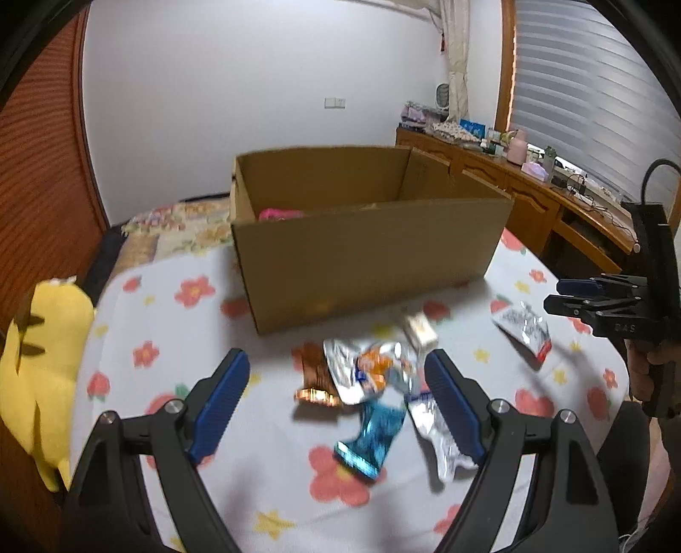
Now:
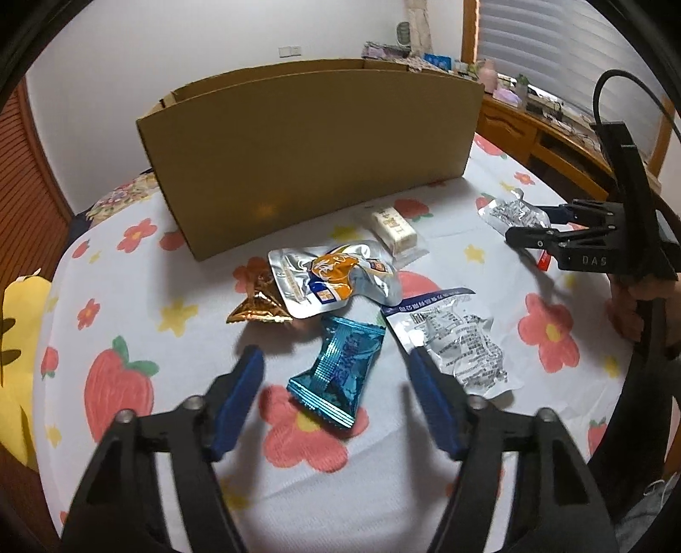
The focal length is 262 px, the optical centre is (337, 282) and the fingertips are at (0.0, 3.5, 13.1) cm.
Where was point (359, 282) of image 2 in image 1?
[391, 376]
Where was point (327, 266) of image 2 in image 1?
[369, 364]
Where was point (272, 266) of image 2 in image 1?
[326, 354]
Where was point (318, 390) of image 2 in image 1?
[357, 452]
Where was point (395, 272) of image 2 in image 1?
[418, 369]
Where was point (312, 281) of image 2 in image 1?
[357, 372]
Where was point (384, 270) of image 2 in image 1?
[410, 368]
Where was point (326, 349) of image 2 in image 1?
[366, 427]
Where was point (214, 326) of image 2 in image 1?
[274, 395]
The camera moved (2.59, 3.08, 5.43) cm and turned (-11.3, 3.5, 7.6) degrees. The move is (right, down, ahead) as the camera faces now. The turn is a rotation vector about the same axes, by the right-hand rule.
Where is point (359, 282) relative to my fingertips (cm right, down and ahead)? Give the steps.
Match in image 1: (391, 376)
Lens distortion: too large to triangulate
Estimated depth ≈ 16.2 cm
Right of the camera = (x − centre x) × depth / focal length = (359 − 337) × 16.2 / 262 = 1.4 cm
Down from the camera = (y − centre y) × depth / focal length = (282 − 282) × 16.2 / 262 = 0.0 cm
Offset = (right, down, depth) − fingertips = (1.4, 0.0, 16.2) − (0.0, 3.5, 13.1) = (1.4, -3.5, 3.1) cm
If I closed now, would that point be between the fingertips? no
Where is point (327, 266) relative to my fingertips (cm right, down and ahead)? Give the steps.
Match in image 1: (369, 364)
Lens distortion: too large to triangulate
Estimated depth ≈ 16.1 cm
Right of the camera = (x − centre x) × depth / focal length = (327 − 337) × 16.1 / 262 = -0.6 cm
Down from the camera = (y − centre y) × depth / focal length = (266 − 282) × 16.1 / 262 = -1.0 cm
Offset = (right, down, depth) − fingertips = (-0.6, -1.0, 16.1) − (0.0, 3.5, 13.1) = (-0.6, -4.5, 3.0) cm
If I closed now, would that point be between the fingertips? no
